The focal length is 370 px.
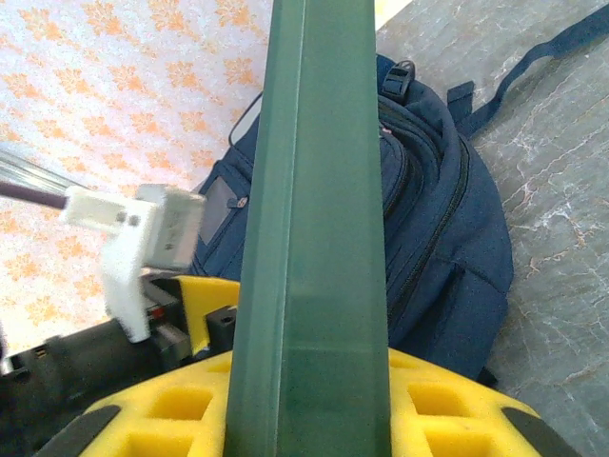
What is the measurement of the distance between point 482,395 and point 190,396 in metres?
0.05

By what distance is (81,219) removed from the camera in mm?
188

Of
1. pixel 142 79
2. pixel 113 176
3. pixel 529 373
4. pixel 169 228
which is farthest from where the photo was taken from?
pixel 113 176

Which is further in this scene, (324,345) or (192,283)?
(192,283)

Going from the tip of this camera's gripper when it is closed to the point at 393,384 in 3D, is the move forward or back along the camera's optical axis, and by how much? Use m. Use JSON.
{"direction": "back", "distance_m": 0.022}

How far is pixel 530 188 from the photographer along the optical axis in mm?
263

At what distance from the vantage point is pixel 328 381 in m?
0.06

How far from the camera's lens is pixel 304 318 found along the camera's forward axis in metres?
0.07

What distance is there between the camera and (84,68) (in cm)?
59.0

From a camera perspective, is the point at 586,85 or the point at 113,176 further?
the point at 113,176

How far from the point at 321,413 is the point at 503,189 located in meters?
0.27

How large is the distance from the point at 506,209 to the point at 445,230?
5.6 centimetres

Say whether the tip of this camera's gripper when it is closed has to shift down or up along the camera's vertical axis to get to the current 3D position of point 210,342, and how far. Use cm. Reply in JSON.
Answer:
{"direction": "down", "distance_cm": 2.6}

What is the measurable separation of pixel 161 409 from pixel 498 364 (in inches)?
8.93

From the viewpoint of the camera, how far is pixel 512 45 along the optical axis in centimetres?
32.8

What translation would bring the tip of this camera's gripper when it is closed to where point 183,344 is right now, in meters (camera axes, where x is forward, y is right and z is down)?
(0.086, -0.061, 0.022)

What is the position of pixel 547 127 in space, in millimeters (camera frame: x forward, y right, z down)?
(273, 177, -73)

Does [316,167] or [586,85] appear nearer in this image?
[316,167]

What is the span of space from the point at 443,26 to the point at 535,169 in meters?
0.23

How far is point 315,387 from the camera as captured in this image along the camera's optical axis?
6.2 cm

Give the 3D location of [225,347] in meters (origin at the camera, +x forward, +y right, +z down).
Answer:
(0.186, -0.041, 0.061)

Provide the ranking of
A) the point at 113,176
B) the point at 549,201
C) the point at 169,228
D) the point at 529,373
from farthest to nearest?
the point at 113,176
the point at 549,201
the point at 529,373
the point at 169,228

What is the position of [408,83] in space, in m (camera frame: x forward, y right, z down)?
(0.338, 0.091, -0.130)

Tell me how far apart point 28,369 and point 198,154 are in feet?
2.04

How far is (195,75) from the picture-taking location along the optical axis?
0.59 meters

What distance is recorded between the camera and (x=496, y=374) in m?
0.23

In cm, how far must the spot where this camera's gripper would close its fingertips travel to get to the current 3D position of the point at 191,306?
16.5
